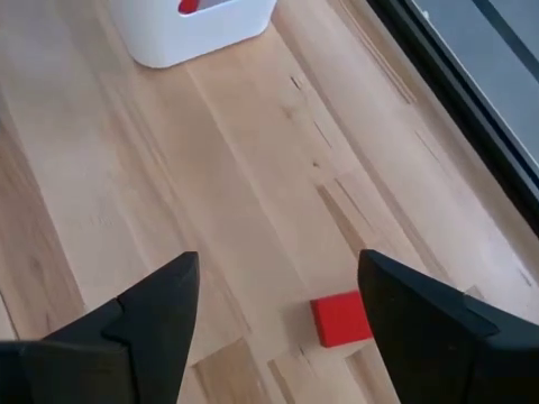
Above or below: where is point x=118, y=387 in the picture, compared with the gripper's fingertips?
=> Below.
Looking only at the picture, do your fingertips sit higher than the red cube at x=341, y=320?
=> Yes.
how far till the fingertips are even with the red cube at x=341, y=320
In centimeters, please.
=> 9.8 centimeters.
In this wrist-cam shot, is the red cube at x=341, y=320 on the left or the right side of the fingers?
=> Right.
